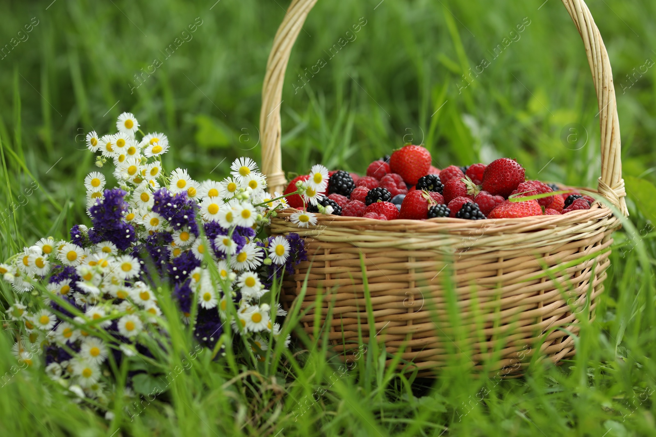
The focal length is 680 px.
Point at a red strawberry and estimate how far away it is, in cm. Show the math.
Pixel: (516, 209)
Endpoints: (489, 213), (540, 207)
Size in the image = sqrt((540 - 489)^2 + (213 - 207)^2) = 51 px
Physical size ≈ 3.3 cm
Depth = focal length * physical size / size in the image = 680 * 3.3 / 51 = 44.0 cm
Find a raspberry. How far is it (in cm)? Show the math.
Pixel: (534, 191)
Endpoints: (517, 186), (553, 196)
Size in the image = sqrt((553 - 517)^2 + (196 - 186)^2) = 37 px
Physical size ≈ 2.5 cm
Depth = focal length * physical size / size in the image = 680 * 2.5 / 37 = 45.9 cm
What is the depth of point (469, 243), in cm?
39.8
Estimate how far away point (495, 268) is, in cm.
40.6
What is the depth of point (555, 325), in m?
0.431
